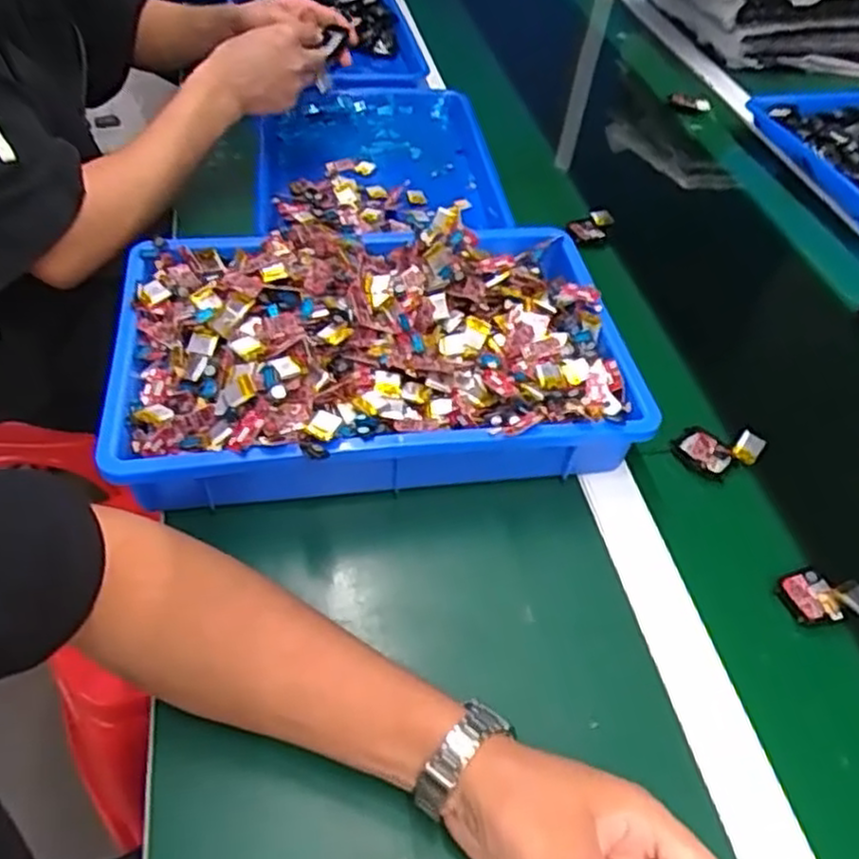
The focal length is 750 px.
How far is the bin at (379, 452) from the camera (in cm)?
56.8
